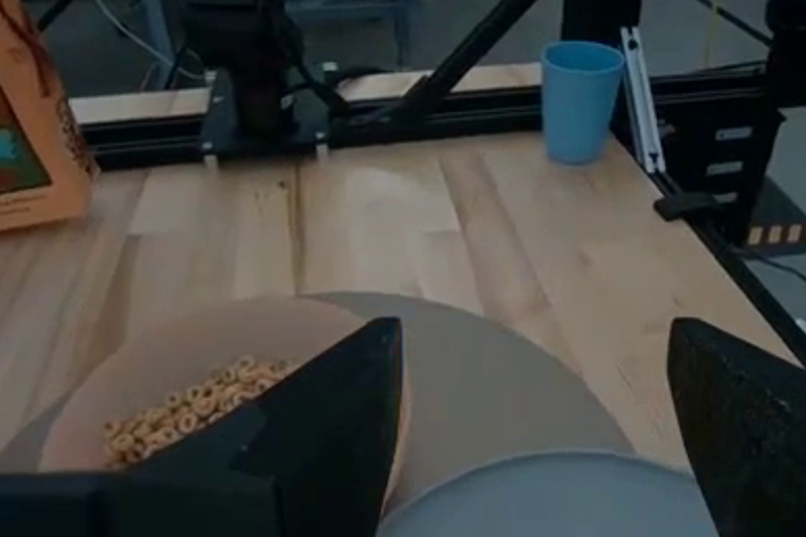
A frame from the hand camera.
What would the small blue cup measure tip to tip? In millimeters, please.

117

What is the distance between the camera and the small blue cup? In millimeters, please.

662

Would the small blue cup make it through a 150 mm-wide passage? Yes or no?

yes

